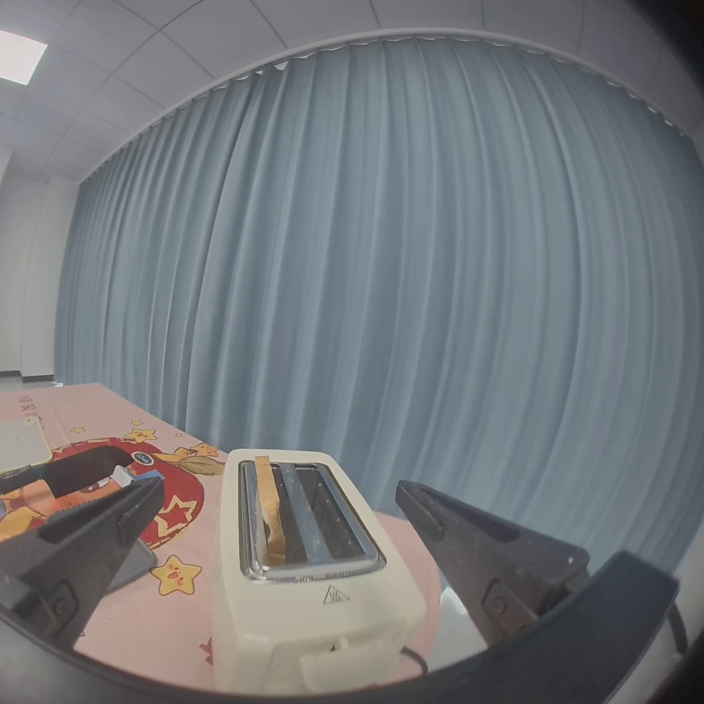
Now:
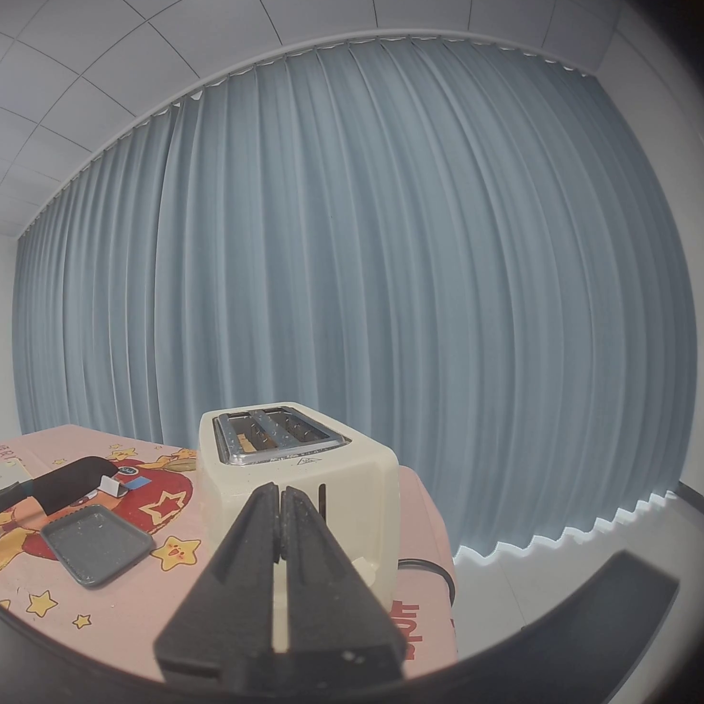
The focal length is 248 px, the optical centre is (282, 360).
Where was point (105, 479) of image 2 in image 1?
[118, 469]
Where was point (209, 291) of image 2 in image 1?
[262, 275]
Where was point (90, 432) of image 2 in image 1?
[116, 398]
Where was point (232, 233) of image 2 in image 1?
[296, 219]
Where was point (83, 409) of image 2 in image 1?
[115, 363]
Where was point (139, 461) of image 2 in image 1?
[157, 448]
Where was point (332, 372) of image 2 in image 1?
[371, 390]
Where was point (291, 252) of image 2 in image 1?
[356, 253]
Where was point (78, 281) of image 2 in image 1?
[132, 237]
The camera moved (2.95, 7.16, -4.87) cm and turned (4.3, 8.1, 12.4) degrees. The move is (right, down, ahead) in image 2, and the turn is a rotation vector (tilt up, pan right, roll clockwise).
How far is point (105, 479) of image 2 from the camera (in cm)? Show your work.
Match in image 1: (118, 469)
Lens distortion: too large to triangulate
Depth by eye ≈ 36.2 cm
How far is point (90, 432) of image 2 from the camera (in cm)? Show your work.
Match in image 1: (116, 398)
Lens distortion: too large to triangulate
Depth by eye ≈ 71.8 cm
